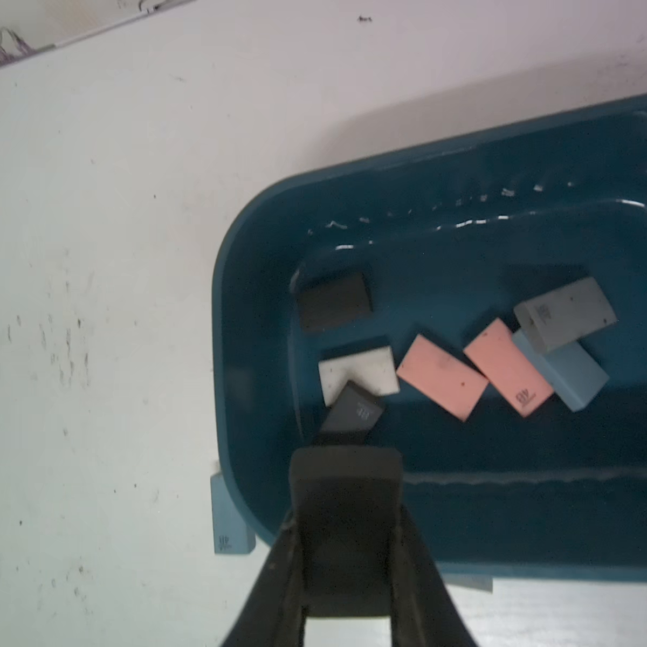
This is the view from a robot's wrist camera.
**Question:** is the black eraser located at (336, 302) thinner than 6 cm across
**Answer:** Yes

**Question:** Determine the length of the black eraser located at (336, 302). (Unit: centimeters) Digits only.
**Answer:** 4.4

